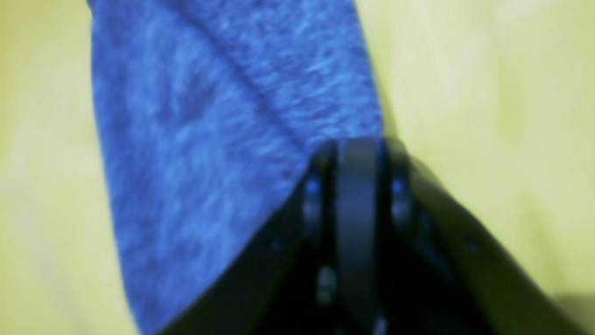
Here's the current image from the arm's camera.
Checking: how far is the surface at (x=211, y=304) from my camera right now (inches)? 2.9in
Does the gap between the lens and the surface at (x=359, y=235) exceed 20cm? No
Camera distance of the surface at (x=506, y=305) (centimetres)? 6.3cm
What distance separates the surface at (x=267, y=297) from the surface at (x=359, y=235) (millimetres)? 25mm
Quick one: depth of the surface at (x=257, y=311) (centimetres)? 7.2cm
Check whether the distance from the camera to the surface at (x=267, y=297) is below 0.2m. Yes
